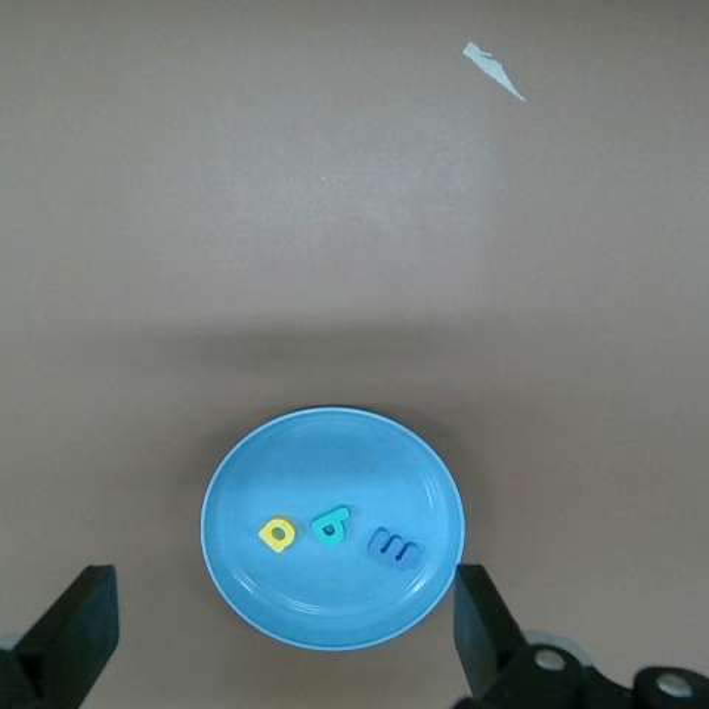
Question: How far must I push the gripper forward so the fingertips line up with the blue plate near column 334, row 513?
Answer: Around 0.272 meters to go.

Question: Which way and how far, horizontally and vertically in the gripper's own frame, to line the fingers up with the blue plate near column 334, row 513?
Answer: Shift 0.018 meters right and 0.080 meters down.

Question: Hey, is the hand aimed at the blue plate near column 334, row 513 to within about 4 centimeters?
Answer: no

